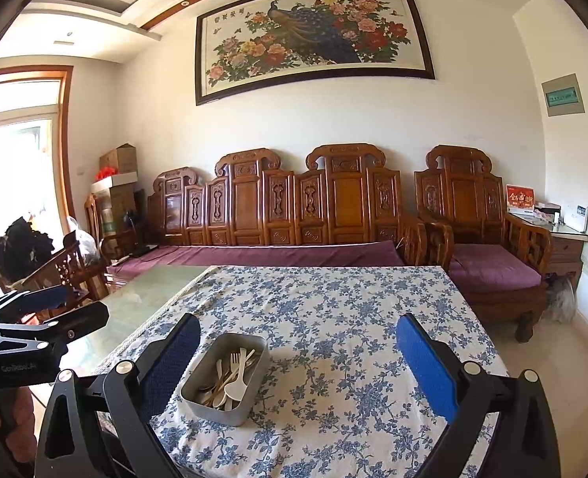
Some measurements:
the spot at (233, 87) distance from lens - 154.9 centimeters
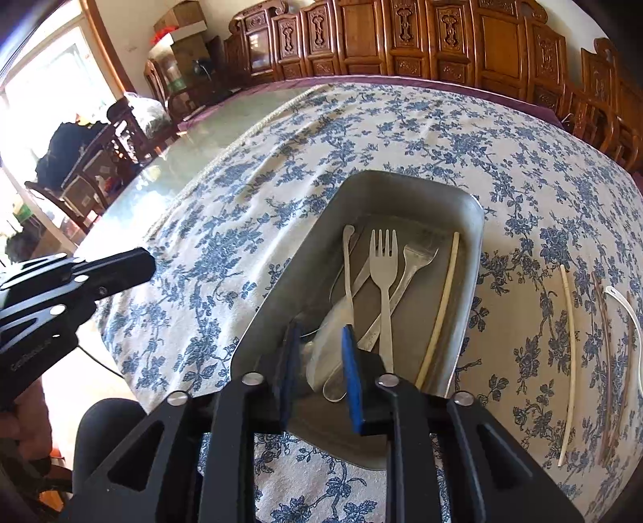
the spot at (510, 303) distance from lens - 16.5 centimeters
